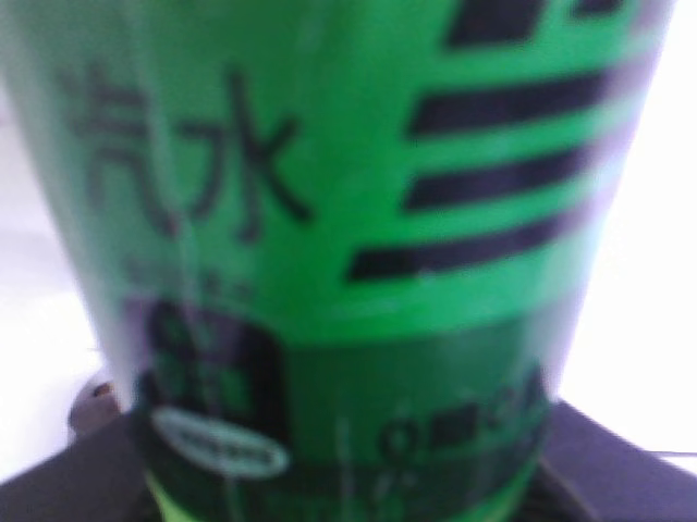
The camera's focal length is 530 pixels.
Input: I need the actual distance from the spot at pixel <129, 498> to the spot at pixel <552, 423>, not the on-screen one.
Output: 2.2 inches
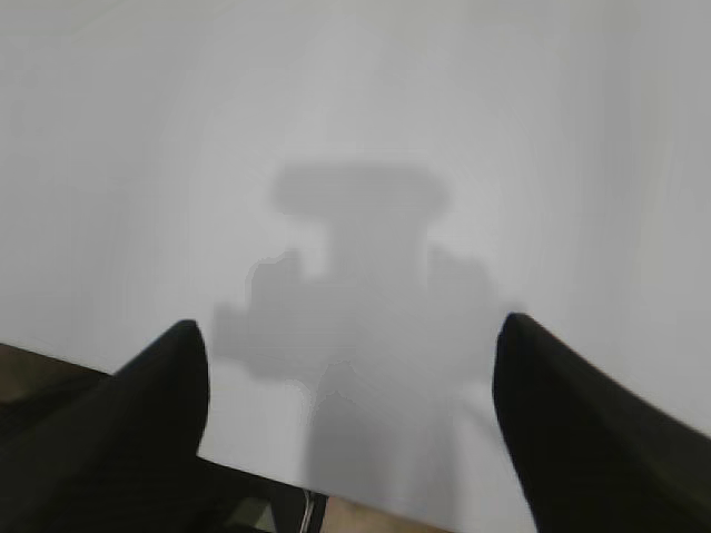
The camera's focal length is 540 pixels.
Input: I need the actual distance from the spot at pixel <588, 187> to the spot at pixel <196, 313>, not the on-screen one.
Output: 7.8 inches
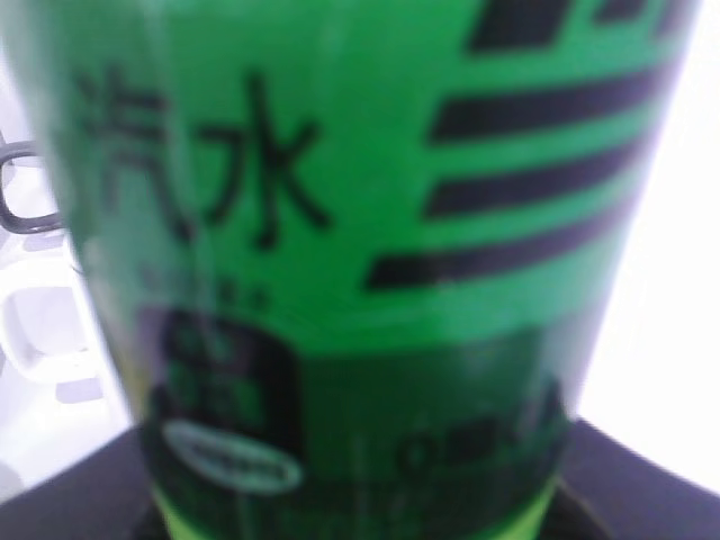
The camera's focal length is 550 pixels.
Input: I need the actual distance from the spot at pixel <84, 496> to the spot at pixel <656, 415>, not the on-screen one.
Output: 9.2 inches
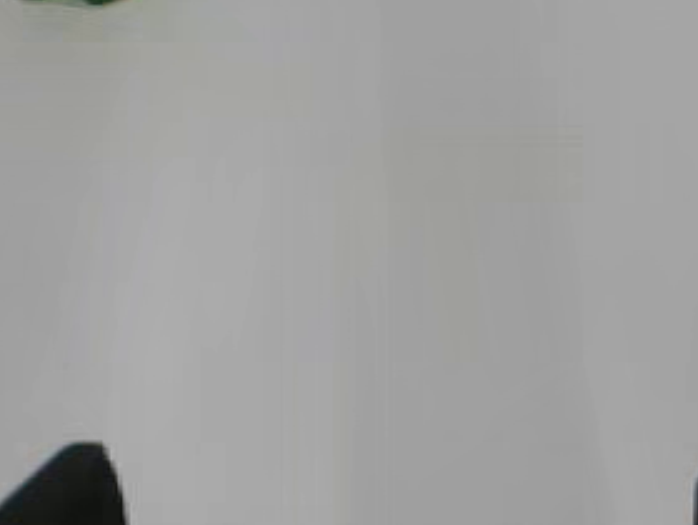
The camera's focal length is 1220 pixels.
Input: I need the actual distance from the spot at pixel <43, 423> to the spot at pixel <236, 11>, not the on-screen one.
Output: 6.1 inches
